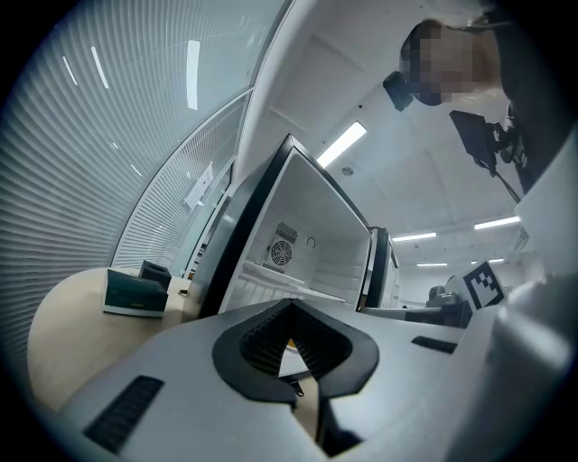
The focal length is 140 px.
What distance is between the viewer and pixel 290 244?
481mm

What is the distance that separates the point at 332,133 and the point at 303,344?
2.94 m

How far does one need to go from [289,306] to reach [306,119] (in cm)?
294.3

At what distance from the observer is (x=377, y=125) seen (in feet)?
5.89

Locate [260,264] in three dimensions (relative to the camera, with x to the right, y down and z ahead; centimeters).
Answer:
(-8.7, 9.8, 41.0)

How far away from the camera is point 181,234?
133.7 cm

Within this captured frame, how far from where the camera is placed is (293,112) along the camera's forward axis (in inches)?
79.71

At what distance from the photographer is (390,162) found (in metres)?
2.24

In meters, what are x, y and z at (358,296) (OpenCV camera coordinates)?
(0.214, 0.194, 0.368)

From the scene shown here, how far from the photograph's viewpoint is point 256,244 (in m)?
0.41

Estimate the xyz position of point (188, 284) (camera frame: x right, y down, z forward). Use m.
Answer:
(-0.541, 0.279, 0.612)

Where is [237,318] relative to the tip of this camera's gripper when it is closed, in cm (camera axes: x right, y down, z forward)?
(-4.1, 0.0, -3.5)

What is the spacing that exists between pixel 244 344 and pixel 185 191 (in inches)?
55.08

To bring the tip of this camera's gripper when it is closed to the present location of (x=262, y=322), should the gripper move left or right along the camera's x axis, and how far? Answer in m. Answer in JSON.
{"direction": "left", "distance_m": 0.024}

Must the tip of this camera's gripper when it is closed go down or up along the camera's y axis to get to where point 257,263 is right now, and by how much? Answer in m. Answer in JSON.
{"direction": "down", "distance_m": 0.041}

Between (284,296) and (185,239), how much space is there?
5.296ft

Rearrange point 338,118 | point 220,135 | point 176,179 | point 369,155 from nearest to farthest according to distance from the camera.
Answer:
point 176,179 < point 220,135 < point 338,118 < point 369,155

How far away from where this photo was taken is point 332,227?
1.530ft

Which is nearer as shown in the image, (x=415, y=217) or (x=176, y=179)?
(x=176, y=179)

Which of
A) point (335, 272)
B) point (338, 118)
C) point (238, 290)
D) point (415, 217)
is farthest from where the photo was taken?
point (415, 217)

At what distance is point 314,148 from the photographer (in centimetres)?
253.8

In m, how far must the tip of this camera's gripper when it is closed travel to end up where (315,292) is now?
0.22

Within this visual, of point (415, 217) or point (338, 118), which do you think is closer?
point (338, 118)

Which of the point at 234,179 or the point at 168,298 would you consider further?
the point at 234,179

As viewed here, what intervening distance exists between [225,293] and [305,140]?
3016mm

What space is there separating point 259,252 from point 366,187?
133.90 inches

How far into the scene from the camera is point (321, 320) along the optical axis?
0.07 m
